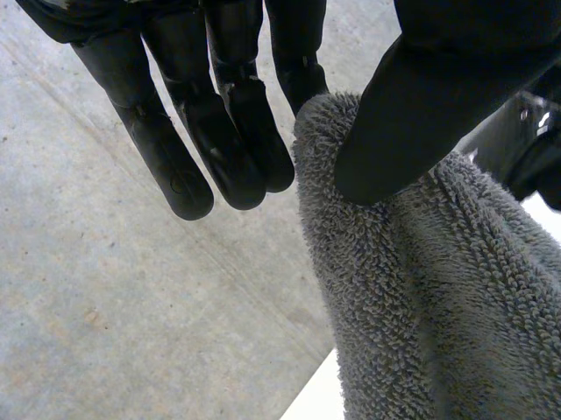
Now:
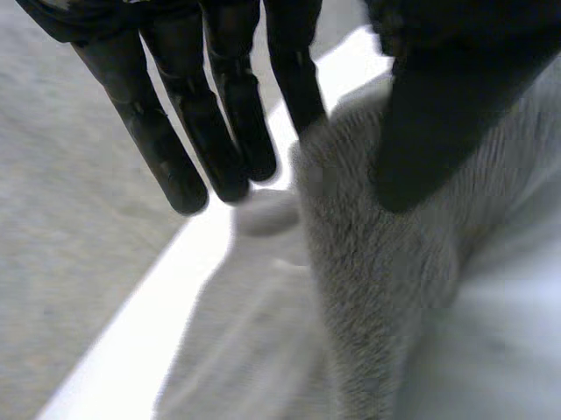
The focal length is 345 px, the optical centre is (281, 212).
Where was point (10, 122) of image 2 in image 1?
[212, 237]
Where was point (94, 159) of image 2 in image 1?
[269, 268]
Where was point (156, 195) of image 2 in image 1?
[318, 303]
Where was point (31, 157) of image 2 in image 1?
[223, 265]
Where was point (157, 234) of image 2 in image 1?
[317, 343]
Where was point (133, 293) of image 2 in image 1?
[294, 403]
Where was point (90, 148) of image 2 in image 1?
[267, 258]
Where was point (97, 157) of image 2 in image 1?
[272, 265]
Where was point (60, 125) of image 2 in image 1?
[246, 238]
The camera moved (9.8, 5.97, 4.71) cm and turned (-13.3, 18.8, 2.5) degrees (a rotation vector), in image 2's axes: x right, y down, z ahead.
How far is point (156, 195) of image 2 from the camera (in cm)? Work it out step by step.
Match in image 1: (318, 303)
Lens distortion: small
With the camera's turn undone = (318, 303) rotated by (13.3, -18.8, -2.5) degrees = (206, 222)
Shift in x = 206 - 156 = 50 px
Pixels from centre = 206 - 281 = -75 px
Depth = (focal length · move right - pixels from centre · move ahead) / shift = (345 · 9.8 - (-75) · 4.71) / 50 = (3381 - (-353.25)) / 50 = 3734.25 / 50 = 74.7 cm
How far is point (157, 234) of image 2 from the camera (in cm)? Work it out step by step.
Match in image 1: (317, 343)
Lens distortion: small
With the camera's turn undone = (317, 343) rotated by (13.3, -18.8, -2.5) degrees = (207, 259)
Shift in x = 207 - 157 = 50 px
Pixels from centre = 207 - 281 = -74 px
Depth = (focal length · move right - pixels from centre · move ahead) / shift = (345 · 9.8 - (-74) · 4.71) / 50 = (3381 - (-348.54)) / 50 = 3729.54 / 50 = 74.6 cm
